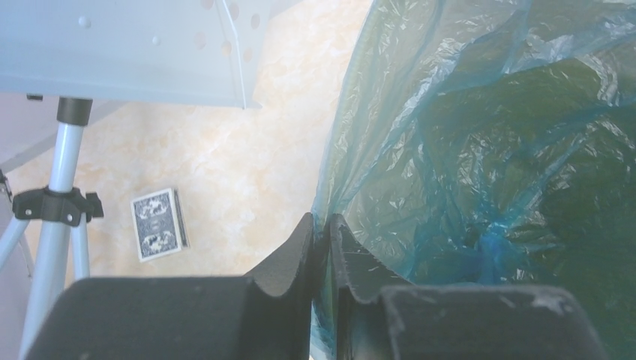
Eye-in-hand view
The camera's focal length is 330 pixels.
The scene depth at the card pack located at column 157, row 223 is 447 mm.
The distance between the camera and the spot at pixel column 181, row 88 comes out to 357 mm.
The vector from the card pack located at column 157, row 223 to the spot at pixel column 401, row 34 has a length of 415 mm.
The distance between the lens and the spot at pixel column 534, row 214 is 264 mm.
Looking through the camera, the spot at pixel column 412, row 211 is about 217 mm away.
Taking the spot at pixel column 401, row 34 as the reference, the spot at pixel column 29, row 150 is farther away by 359 mm.
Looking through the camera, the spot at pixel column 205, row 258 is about 449 mm away.
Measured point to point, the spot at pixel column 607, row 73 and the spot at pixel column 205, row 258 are 462 mm apart.
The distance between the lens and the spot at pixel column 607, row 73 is 217 mm.
